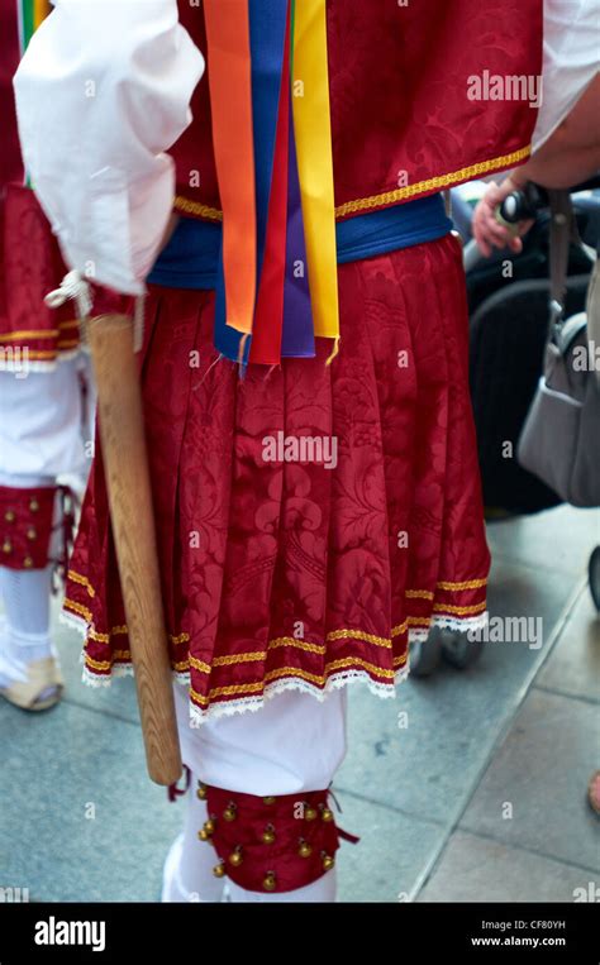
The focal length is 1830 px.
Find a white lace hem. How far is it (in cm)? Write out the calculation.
Location: (280, 683)
Opposite edges: (86, 683), (485, 622)
Span in the image = sqrt((485 - 86)**2 + (683 - 622)**2) = 404 px
Actual span ~ 42.6 cm
Depth = focal length * actual span / span in the image = 1830 * 42.6 / 404 = 193.0 cm
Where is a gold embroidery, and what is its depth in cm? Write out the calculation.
Location: (389, 194)
Opposite edges: (176, 209), (528, 156)
Span in the image = sqrt((528 - 176)**2 + (209 - 156)**2) = 356 px
Actual span ~ 35.4 cm
Depth = focal length * actual span / span in the image = 1830 * 35.4 / 356 = 182.0 cm
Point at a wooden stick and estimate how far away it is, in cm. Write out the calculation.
Location: (137, 535)
Opposite edges: (106, 315), (167, 782)
Span in the image = sqrt((167 - 106)**2 + (782 - 315)**2) = 471 px
Actual span ~ 46.7 cm
Depth = focal length * actual span / span in the image = 1830 * 46.7 / 471 = 181.4 cm
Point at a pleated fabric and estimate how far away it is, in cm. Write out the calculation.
Location: (304, 493)
Opposite edges: (182, 676), (460, 251)
Span in the image = sqrt((460 - 182)**2 + (676 - 251)**2) = 508 px
Actual span ~ 52.1 cm
Depth = focal length * actual span / span in the image = 1830 * 52.1 / 508 = 187.7 cm
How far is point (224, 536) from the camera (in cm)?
183.3
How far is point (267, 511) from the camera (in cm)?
185.1
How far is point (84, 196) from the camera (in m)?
1.629
